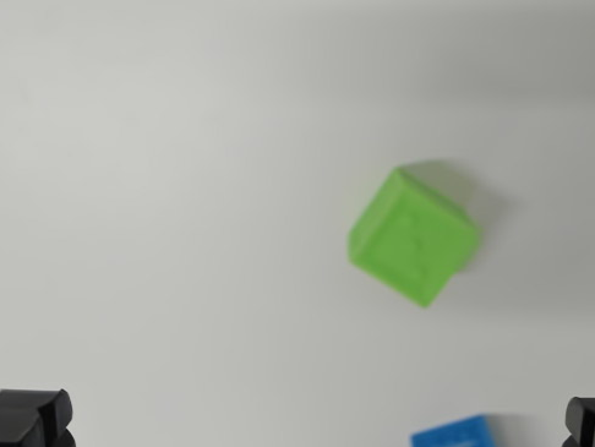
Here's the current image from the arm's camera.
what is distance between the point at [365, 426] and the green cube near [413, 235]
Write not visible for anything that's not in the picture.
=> Close to 164 mm.
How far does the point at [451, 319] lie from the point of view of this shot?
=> I'd estimate 406 mm.
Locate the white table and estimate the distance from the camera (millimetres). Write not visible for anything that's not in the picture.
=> [151, 196], 402 mm
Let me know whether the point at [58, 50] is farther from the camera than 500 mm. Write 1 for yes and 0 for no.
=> 0
